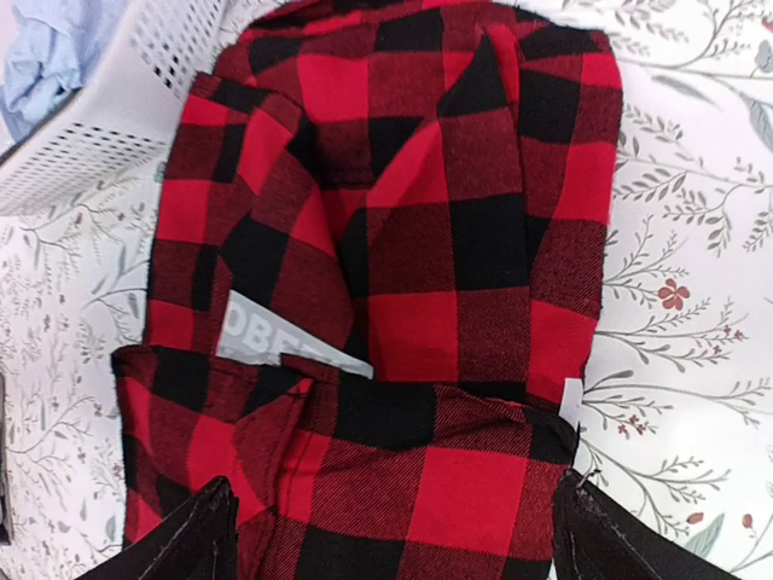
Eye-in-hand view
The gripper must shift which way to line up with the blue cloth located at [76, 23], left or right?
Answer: left
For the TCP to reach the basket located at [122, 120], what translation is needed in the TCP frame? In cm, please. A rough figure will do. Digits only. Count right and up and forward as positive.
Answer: -16, +9, +15
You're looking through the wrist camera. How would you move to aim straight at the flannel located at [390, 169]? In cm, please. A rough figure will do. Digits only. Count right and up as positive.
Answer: +0, +6
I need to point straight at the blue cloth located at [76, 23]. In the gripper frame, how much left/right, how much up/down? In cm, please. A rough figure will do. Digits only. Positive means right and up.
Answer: -24, +18
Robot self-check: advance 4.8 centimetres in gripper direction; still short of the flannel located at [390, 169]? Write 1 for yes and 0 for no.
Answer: 1
